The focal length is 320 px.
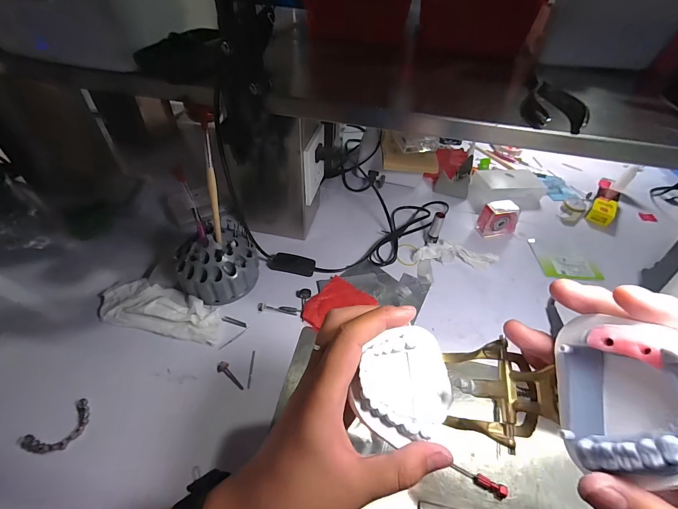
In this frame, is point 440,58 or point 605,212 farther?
point 605,212

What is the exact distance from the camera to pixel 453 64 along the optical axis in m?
0.460

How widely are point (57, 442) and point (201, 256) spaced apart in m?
0.216

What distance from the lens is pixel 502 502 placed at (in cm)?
29.2

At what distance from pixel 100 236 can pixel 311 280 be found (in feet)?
1.124

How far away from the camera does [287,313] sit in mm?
414

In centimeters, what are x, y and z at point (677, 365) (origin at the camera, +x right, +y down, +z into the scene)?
(14.3, 4.7, 13.6)

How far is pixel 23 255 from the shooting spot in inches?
18.27

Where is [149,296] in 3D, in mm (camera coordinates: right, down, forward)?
(-243, 54, 412)

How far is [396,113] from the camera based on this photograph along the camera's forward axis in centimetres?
50.9

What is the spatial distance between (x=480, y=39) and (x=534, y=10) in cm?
6.4

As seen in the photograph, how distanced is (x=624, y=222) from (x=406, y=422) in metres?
0.604

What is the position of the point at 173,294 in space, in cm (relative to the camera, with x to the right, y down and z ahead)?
(-21.6, 5.2, 41.8)

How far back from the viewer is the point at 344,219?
55.5cm

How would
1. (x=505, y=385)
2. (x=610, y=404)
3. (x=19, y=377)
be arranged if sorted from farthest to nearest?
(x=19, y=377), (x=505, y=385), (x=610, y=404)

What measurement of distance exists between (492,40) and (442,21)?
0.239ft

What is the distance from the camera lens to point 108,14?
0.945ft

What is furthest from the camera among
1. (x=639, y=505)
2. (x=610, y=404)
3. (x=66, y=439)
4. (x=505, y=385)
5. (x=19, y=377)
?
(x=19, y=377)

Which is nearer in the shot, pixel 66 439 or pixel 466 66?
pixel 66 439

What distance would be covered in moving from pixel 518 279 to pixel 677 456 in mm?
377

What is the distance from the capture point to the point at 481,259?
484 millimetres

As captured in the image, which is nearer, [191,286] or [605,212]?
[191,286]

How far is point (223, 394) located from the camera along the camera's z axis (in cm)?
34.2
